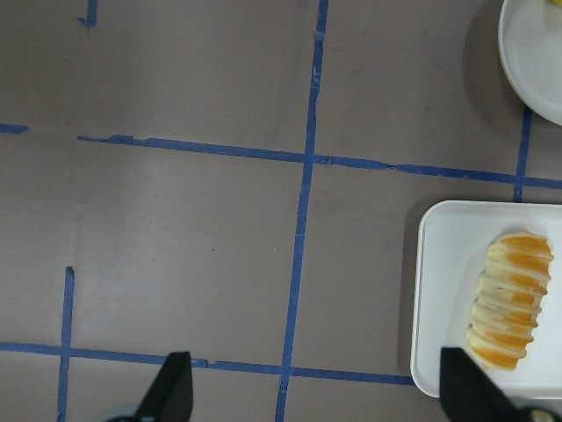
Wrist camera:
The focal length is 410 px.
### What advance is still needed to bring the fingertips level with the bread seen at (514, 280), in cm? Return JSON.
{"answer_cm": 26.3}

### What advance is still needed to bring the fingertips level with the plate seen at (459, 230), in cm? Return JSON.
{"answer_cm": 30.1}

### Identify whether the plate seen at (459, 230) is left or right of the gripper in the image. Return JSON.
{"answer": "right"}

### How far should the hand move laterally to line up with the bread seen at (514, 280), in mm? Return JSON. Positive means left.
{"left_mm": -227}

